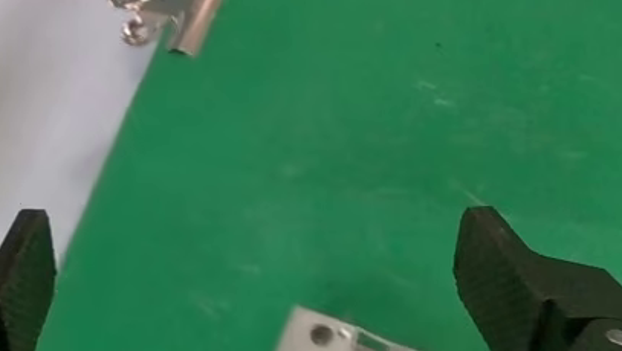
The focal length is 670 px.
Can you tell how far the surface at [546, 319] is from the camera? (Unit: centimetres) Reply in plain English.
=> The estimated depth of the surface at [546, 319] from the camera is 12.7 cm.
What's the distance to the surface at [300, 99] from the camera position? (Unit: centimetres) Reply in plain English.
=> From the lens, the surface at [300, 99] is about 32.7 cm away.
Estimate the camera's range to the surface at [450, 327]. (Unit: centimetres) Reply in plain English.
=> From the viewpoint of this photo, the surface at [450, 327] is 26.5 cm away.
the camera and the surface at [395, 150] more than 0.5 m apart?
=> No
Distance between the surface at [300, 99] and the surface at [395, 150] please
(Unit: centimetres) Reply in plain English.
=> The direct distance between the surface at [300, 99] and the surface at [395, 150] works out to 5.3 cm.
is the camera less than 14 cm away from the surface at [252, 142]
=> No
